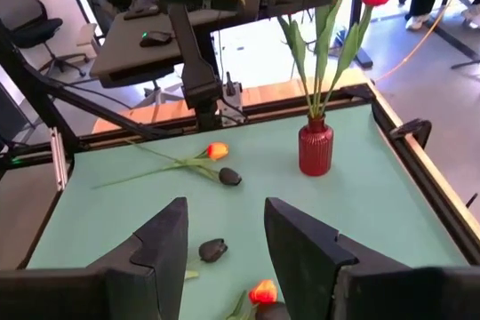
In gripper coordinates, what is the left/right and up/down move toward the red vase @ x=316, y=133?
Aligning the claw with the red vase @ x=316, y=133 in gripper coordinates takes 17.9 cm to the right and 7.7 cm down.
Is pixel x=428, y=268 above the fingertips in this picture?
No.
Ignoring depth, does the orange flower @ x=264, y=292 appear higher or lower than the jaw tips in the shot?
In the shot, the orange flower @ x=264, y=292 appears lower than the jaw tips.
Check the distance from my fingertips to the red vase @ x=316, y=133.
Distance is 43.3 cm.
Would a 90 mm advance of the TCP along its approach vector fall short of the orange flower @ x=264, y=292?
yes
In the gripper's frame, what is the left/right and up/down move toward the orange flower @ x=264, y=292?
It's 7.0 cm to the right and 25.8 cm down in the gripper's frame.
